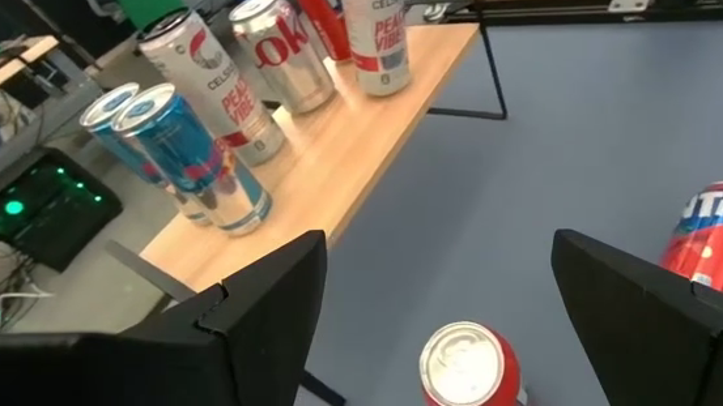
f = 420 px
The tall can seen at [719, 249]: lateral and vertical shift needed to align the TCP? Use a full sentence.
Before approaching the tall can seen at [719, 249], the arm must first move 21.9 cm right and 9.8 cm down.

The silver can seen at [269, 31]: lateral and vertical shift needed to align the TCP? Use a full sentence.
Before approaching the silver can seen at [269, 31], the arm must first move 13.1 cm left and 4.7 cm up.

How far do I need to slide sideways to line up with the small pale can seen at [96, 119]? Use a full sentence.
The lateral move that lines the hand up with the small pale can seen at [96, 119] is 23.1 cm left.

8 cm forward along the gripper axis — would that still leave it short of the tall can seen at [719, 249]?
yep

In gripper-forward terms, how far away is the silver can seen at [269, 31] from the tips? Use a full sentence.
Only counting the approach direction, the silver can seen at [269, 31] is forward of the fingertip plane by 31.3 cm.

